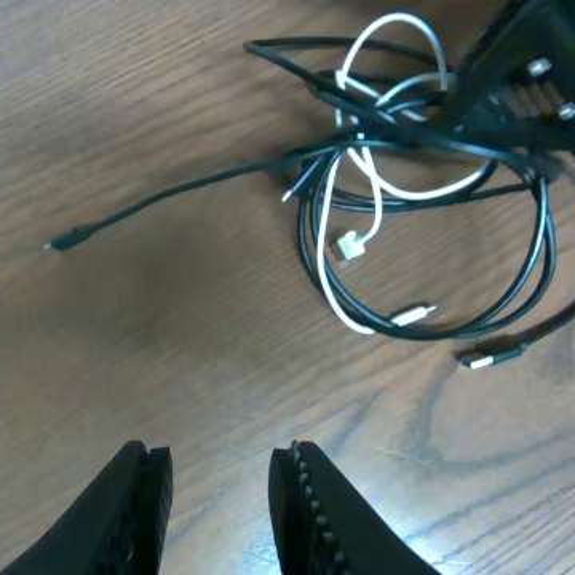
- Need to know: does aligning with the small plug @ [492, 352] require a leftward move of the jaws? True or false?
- false
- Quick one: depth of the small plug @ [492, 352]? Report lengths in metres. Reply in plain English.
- It's about 0.294 m away.
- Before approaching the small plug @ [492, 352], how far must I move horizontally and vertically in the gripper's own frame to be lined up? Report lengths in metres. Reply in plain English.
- You'd move 0.155 m to the right and 0.090 m down.
